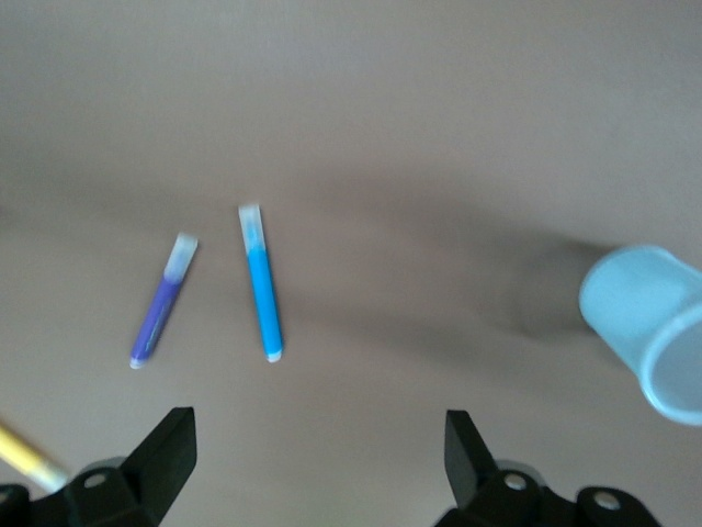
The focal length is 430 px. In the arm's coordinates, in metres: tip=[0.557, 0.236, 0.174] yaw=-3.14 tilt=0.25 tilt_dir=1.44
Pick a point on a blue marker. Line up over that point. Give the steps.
Blue marker: at (187, 244)
Going straight down, the gripper lands at: (345, 256)
Error right in the image ≈ -0.123 m
Error up in the image ≈ 0.012 m
Image right, in the arm's axes = (cos(yaw), sin(yaw)) = (cos(-3.14), sin(-3.14)) = (-1.000, -0.002)
Image up, in the arm's axes = (-sin(yaw), cos(yaw)) = (0.002, -1.000)
Move = error right × image right + error up × image up = -0.123 × (-1.000, -0.002) + 0.012 × (0.002, -1.000) = (0.123, -0.012) m
Goal = tip + move = (0.557, 0.236) + (0.123, -0.012) = (0.680, 0.224) m
Length of the move = √(0.123² + (-0.012)²) = 0.124 m
Lined up already (within 0.02 m)? 0.124 ≥ 0.02, so no
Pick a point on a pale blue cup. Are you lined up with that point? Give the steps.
Pale blue cup: at (640, 293)
Going straight down, the gripper lands at: (345, 256)
Error right in the image ≈ 0.201 m
Error up in the image ≈ -0.006 m
Image right, in the arm's axes = (cos(yaw), sin(yaw)) = (cos(-3.14), sin(-3.14)) = (-1.000, -0.002)
Image up, in the arm's axes = (-sin(yaw), cos(yaw)) = (0.002, -1.000)
Move = error right × image right + error up × image up = 0.201 × (-1.000, -0.002) + (-0.006) × (0.002, -1.000) = (-0.201, 0.006) m
Goal = tip + move = (0.557, 0.236) + (-0.201, 0.006) = (0.356, 0.242) m
Length of the move = √((-0.201)² + 0.006²) = 0.201 m
Lined up (within 0.02 m)? 0.201 ≥ 0.02, so no
